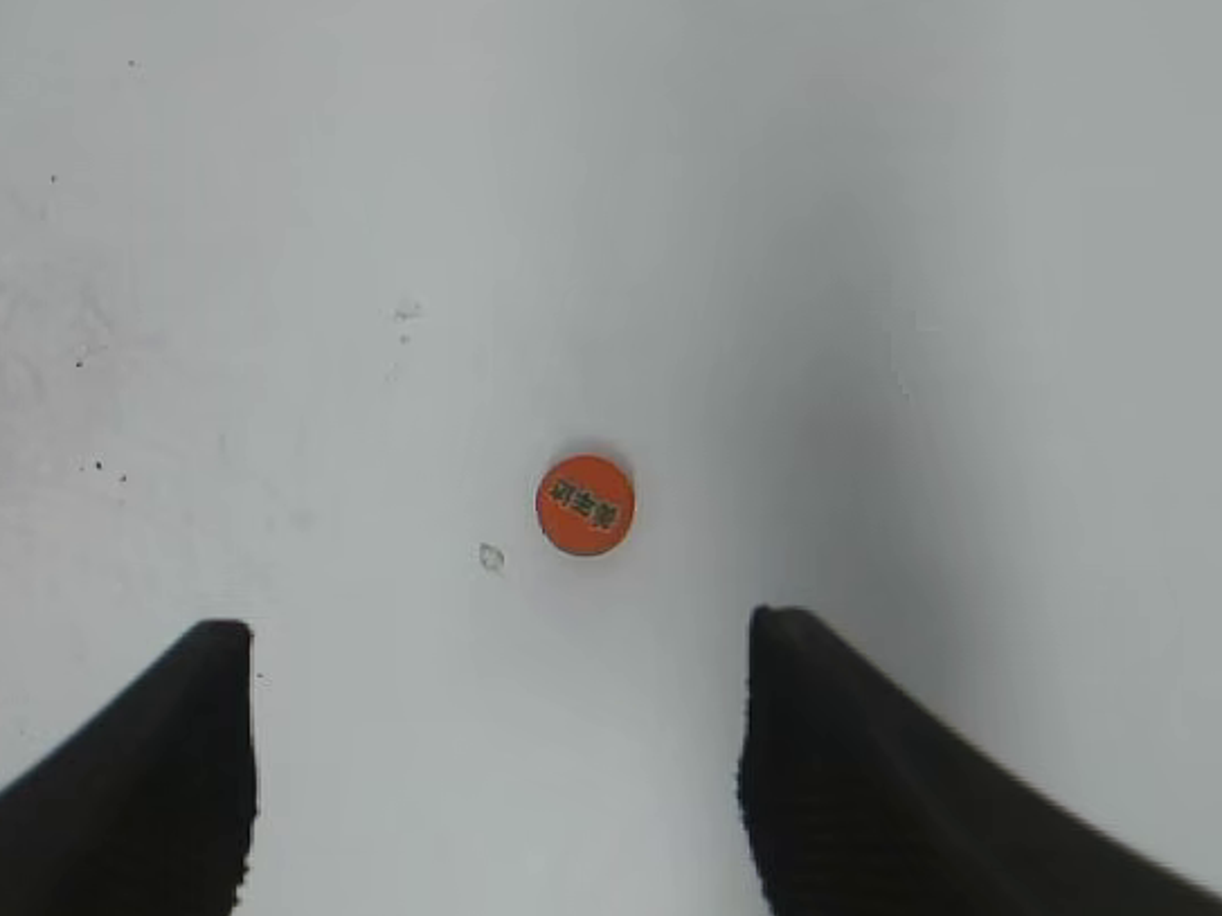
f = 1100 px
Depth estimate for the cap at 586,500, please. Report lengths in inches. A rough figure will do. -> 12 in.
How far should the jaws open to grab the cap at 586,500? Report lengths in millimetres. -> My estimate is 28 mm.
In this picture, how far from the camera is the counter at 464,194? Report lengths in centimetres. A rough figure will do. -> Estimated at 35 cm.
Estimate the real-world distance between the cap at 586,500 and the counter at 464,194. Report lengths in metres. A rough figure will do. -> Roughly 0.11 m in a straight line.
